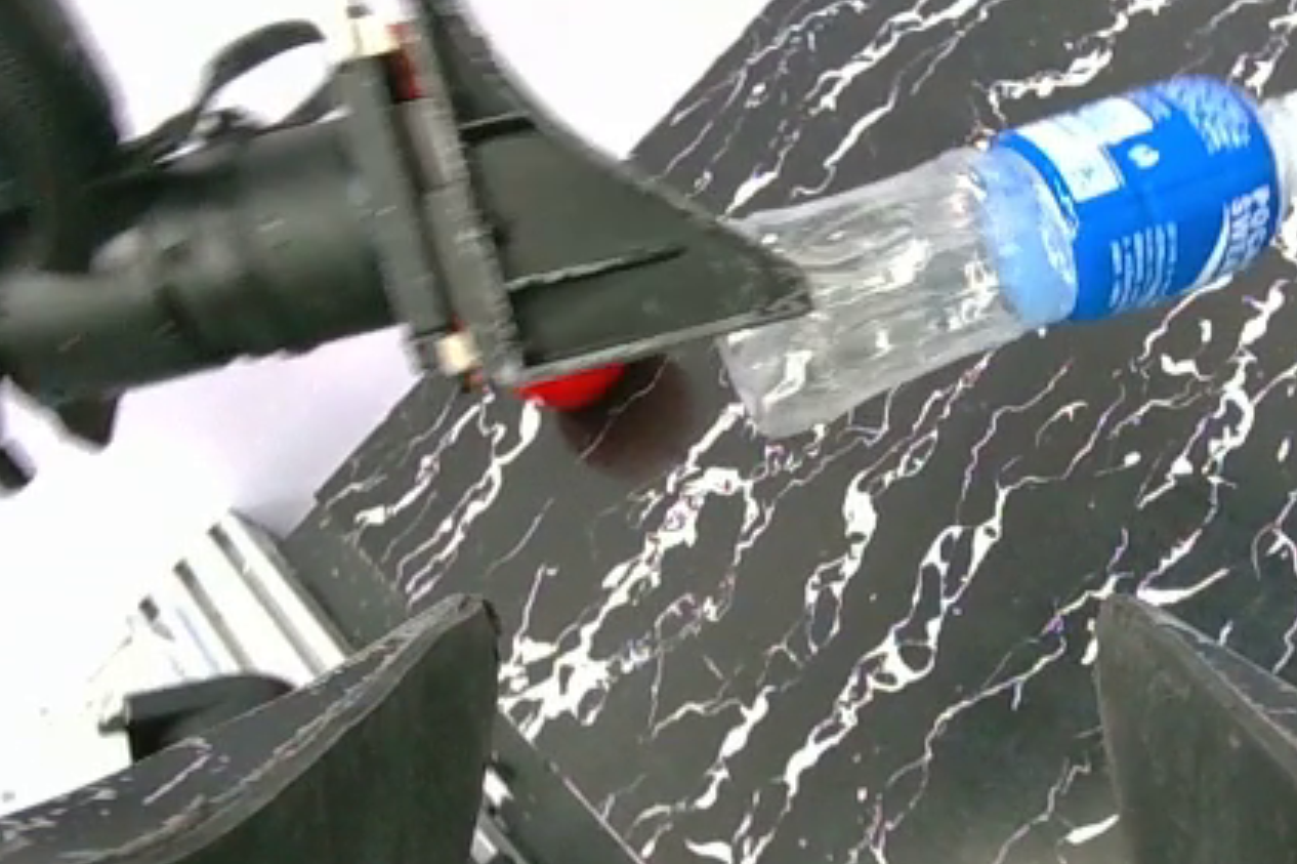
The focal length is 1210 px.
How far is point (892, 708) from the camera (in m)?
0.487
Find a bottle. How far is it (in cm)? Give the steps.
Pixel: (1104, 207)
Edge pixels: (1011, 131), (1074, 320)
Span in the image = sqrt((1074 - 1011)**2 + (320 - 131)**2) = 199 px
True span ~ 5.5 cm
Distance from the camera = focal length * true span / span in the image = 1210 * 5.5 / 199 = 33.4 cm
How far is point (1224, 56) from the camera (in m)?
0.592
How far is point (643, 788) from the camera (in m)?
0.517
